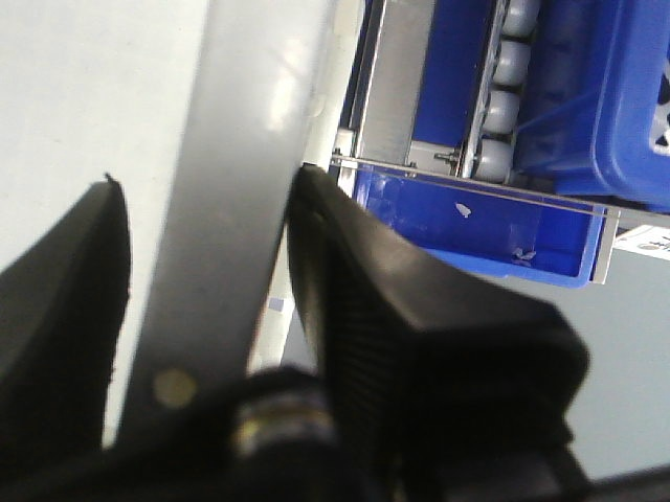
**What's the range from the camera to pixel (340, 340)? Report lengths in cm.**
8.9 centimetres

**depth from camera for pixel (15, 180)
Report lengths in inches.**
11.7 inches

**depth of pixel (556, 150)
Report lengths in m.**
0.294 metres

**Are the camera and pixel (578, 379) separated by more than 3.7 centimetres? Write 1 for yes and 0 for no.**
1

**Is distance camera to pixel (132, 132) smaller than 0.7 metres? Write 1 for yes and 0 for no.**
1

